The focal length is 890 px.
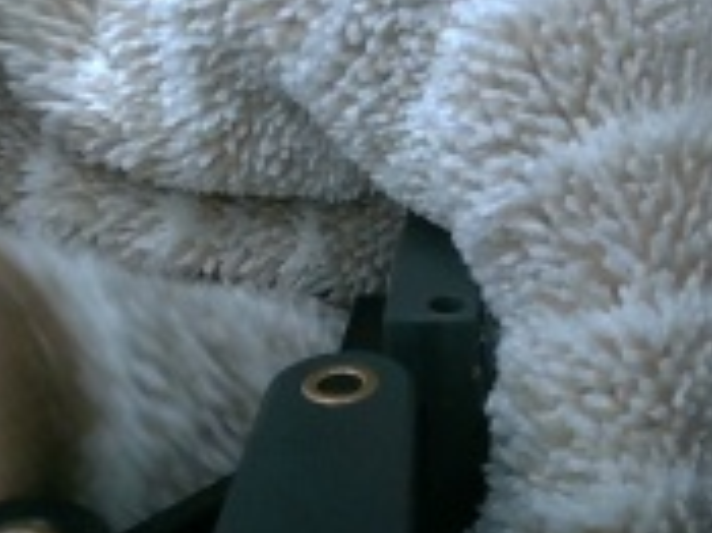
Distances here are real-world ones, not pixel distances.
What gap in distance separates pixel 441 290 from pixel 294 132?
0.083 ft

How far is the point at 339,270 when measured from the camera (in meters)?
0.106

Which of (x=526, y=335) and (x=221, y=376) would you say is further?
(x=221, y=376)

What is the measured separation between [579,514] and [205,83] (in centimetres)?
5.7

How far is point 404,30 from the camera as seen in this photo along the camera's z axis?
0.086 m

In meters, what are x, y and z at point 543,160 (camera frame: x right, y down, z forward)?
(0.017, -0.010, 0.078)

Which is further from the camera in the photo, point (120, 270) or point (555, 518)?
point (120, 270)

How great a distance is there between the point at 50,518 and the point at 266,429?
0.016 m

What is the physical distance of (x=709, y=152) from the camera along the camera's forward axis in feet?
0.250

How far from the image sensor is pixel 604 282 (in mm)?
75

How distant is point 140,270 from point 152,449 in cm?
2.0

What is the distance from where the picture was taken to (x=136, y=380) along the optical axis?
0.331 feet

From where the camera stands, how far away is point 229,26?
0.091 meters

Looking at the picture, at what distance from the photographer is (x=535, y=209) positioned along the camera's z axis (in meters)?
0.078

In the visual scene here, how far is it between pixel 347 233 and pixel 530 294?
1.27 inches

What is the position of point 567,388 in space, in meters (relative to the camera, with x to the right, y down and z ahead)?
(0.018, 0.010, 0.074)

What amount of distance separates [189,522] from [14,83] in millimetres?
58

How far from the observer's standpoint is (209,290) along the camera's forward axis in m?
0.104

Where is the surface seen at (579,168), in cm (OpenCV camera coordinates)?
(2.0, -0.9, 7.7)

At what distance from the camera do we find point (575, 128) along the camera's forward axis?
0.078 m
